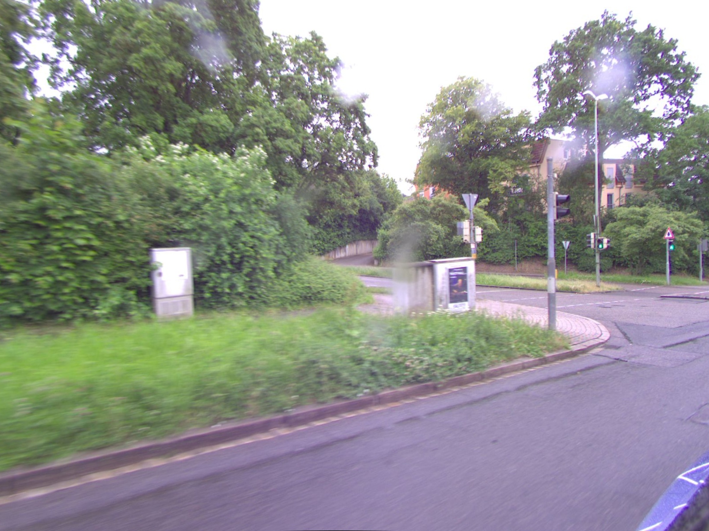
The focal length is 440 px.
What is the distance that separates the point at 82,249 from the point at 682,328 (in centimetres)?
1301

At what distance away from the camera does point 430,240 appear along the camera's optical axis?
29430 mm

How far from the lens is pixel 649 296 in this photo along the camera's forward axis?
2084 cm

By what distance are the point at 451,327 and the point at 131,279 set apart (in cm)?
610

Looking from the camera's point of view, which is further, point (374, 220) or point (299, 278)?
point (374, 220)

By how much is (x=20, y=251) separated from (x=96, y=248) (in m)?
1.14

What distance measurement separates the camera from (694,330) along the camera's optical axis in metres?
10.3

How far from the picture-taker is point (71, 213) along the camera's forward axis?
304 inches

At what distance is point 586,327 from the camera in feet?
33.5

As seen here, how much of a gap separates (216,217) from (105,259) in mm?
2448

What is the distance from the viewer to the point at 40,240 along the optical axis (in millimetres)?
7466

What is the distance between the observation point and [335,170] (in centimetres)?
2410

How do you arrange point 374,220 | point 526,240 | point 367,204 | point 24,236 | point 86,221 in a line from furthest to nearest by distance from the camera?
1. point 374,220
2. point 367,204
3. point 526,240
4. point 86,221
5. point 24,236

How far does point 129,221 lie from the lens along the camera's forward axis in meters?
8.32

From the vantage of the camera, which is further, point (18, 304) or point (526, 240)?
point (526, 240)

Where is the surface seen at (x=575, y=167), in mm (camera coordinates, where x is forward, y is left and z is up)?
(45423, -22460, 9588)

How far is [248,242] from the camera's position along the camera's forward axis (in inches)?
399

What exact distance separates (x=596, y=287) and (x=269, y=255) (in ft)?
66.1

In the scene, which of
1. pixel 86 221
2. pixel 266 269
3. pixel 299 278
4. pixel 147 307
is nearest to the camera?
pixel 86 221

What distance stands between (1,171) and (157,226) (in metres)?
2.74

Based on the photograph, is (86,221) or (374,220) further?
(374,220)

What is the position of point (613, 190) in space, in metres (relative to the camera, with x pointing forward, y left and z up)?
(49.82, -28.75, 8.06)

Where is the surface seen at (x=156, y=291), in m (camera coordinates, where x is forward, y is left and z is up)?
(8.78, 4.00, -0.51)
